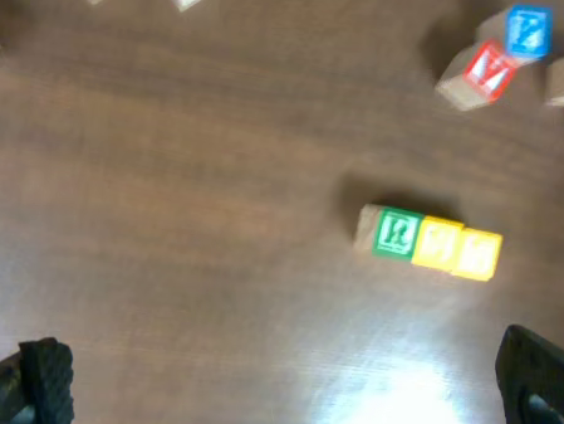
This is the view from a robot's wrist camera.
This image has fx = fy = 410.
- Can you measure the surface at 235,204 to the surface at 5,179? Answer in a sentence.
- In the real scene, the surface at 235,204 and the surface at 5,179 are separated by 14.3 cm, point to point.
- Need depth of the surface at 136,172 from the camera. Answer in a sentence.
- The estimated depth of the surface at 136,172 from the camera is 26.2 cm.
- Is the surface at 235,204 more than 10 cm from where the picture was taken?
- Yes.
